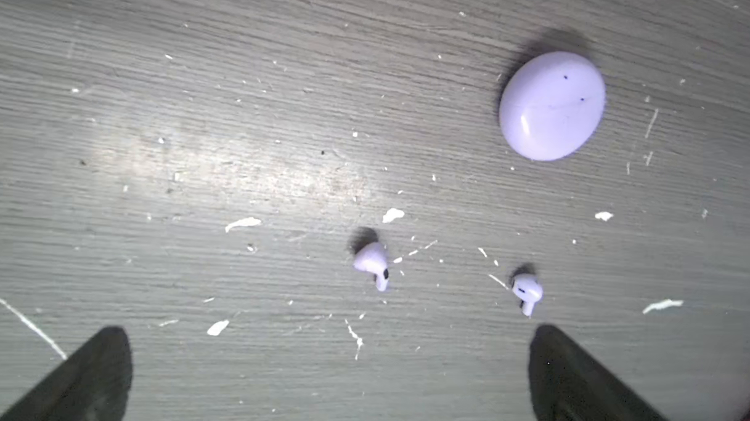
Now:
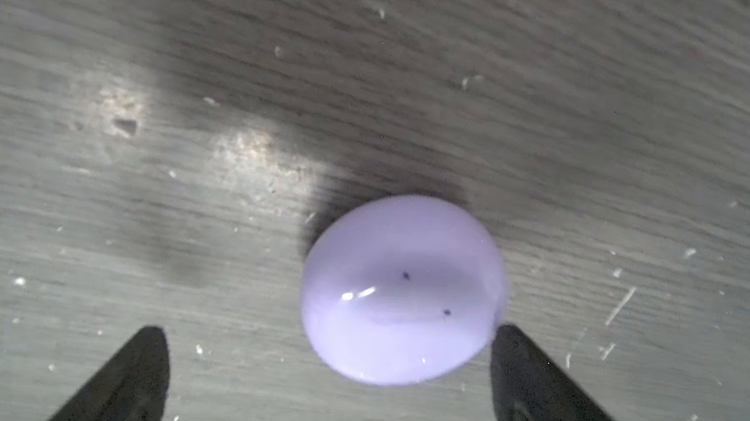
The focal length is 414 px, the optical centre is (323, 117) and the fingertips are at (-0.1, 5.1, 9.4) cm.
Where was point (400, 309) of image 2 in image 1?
[561, 100]
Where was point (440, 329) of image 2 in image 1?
[578, 112]
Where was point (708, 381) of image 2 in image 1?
[708, 179]
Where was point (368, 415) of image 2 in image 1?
[519, 225]
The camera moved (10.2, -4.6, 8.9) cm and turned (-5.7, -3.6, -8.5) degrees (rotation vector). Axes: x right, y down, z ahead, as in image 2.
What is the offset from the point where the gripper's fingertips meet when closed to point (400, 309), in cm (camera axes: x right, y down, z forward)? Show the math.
Same point in image 1: (561, 100)
Lens distortion: small, but non-square pixels can throw off triangulation
Depth by eye ≈ 8.8 cm
Right of the camera ≈ 1.6 cm
Down from the camera ≈ 3.8 cm
Offset = (right, down, depth) − fingertips = (1.6, 3.8, 8.8) − (-0.1, 5.1, 9.4) = (1.7, -1.3, -0.6) cm
Between the fingers? maybe
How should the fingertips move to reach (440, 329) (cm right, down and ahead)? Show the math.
Same point in image 1: (578, 112)
Lens distortion: small
With the camera's turn undone = (578, 112) rotated by (5.7, 3.6, 8.5) degrees = (617, 111)
Shift in y = 111 − 329 = -218 px
Pixels from centre = 111 − 117 = -6 px
Depth = (focal length × move down − pixels from centre × move ahead) / shift = (414 × (-4.6) − (-6) × 8.9) / (-218) = (-1904.4 − (-53.4)) / (-218) = -1851 / (-218) = 8.5 cm
Right of the camera ≈ 2.4 cm
Down from the camera ≈ 4.1 cm
Offset = (right, down, depth) − fingertips = (2.4, 4.1, 8.5) − (-0.1, 5.1, 9.4) = (2.5, -1.0, -0.9) cm
Between the fingers? maybe
